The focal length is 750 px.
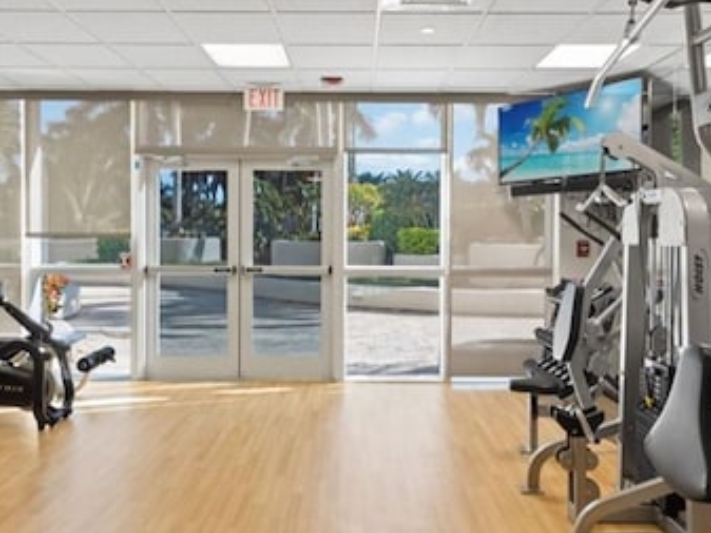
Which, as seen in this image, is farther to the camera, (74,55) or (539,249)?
(539,249)

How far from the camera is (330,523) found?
3.49m

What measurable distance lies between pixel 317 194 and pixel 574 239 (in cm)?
234

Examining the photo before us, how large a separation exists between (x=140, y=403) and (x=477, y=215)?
10.9ft

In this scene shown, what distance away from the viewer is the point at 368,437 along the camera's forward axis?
16.3ft

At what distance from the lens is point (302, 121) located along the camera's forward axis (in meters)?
6.82

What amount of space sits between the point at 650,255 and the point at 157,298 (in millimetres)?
4602

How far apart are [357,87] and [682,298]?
413cm

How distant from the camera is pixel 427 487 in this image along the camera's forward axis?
401 cm

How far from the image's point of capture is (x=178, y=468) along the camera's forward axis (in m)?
4.28

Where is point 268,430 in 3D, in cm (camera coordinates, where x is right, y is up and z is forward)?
(-58, -110, 510)

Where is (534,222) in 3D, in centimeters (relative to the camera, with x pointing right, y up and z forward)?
(161, 40, 678)

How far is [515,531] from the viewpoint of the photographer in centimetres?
342

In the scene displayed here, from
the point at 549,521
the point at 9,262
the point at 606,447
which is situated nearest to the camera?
the point at 549,521

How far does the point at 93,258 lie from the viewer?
22.5 ft

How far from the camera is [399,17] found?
14.4 ft

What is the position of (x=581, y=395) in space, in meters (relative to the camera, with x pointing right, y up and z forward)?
(1.11, -0.63, 3.75)

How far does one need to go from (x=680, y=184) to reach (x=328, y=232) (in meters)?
4.10

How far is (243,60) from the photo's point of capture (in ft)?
18.1

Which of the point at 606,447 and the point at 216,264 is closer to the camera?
the point at 606,447

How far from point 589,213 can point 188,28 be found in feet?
8.81

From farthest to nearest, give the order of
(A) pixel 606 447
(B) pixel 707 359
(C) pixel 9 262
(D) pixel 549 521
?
(C) pixel 9 262 → (A) pixel 606 447 → (D) pixel 549 521 → (B) pixel 707 359

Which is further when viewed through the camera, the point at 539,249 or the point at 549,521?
the point at 539,249
